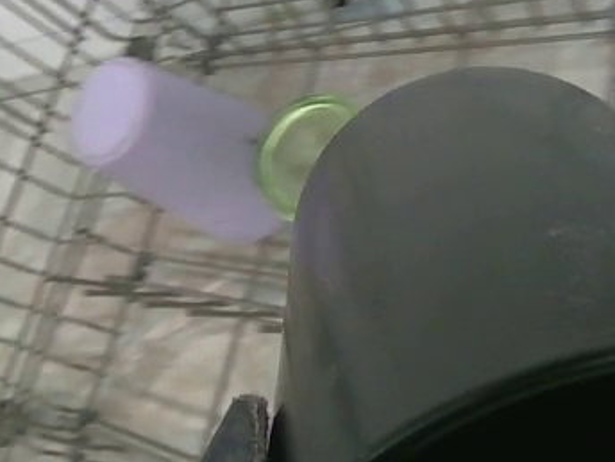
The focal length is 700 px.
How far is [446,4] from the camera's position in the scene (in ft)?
1.580

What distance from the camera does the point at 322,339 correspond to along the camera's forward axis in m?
0.084

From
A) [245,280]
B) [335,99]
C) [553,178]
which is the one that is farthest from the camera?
[245,280]

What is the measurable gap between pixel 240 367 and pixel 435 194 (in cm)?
39.3

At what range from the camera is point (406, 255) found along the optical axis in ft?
0.276

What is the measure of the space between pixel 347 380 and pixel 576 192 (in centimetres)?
3.5

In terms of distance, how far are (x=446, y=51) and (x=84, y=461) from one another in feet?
1.260

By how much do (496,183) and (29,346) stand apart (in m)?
0.571

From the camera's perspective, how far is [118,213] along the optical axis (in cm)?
59.4

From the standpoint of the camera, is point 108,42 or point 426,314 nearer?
point 426,314

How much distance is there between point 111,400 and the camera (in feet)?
1.709

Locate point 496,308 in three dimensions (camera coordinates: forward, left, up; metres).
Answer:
(0.069, -0.018, -0.007)

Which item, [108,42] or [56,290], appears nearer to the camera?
[56,290]

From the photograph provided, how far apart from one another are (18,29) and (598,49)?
569 millimetres

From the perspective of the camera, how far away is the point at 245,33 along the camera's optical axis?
0.563 meters

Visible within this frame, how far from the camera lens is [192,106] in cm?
36.4

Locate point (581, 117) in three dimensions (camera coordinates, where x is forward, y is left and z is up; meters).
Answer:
(0.103, -0.040, 0.017)

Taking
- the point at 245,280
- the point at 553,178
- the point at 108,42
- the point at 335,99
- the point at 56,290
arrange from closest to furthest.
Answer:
the point at 553,178 → the point at 335,99 → the point at 245,280 → the point at 56,290 → the point at 108,42

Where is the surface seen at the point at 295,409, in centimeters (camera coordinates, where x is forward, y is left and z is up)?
(8.1, 0.1, -2.0)

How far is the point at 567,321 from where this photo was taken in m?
0.065

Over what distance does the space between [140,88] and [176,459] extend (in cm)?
25.5

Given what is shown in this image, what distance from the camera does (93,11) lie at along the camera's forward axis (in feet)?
2.093
